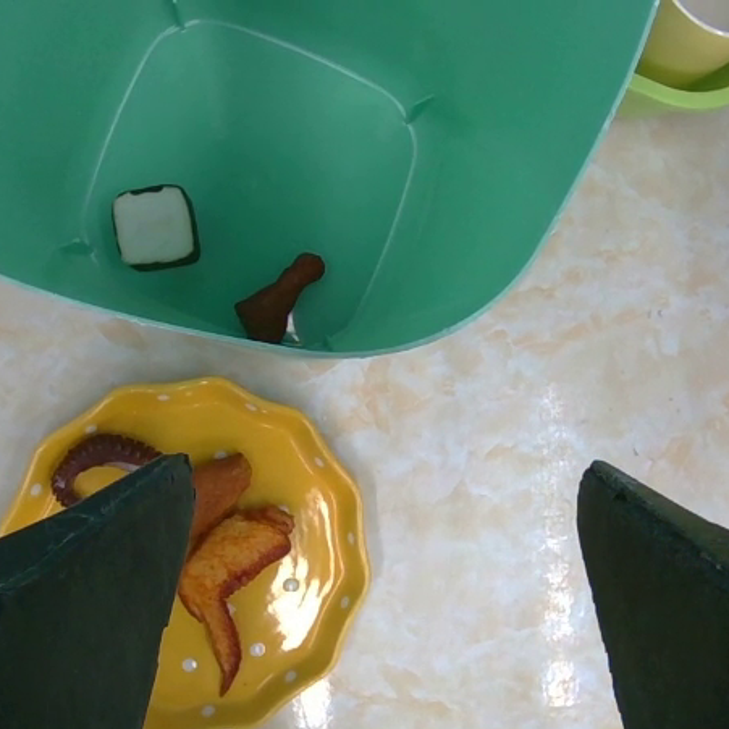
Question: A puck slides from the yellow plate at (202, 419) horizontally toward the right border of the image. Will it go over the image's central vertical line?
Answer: Yes.

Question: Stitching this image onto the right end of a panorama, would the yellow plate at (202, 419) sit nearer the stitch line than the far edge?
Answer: Yes.

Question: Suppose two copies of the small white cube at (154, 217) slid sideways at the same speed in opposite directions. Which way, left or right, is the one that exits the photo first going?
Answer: Left.

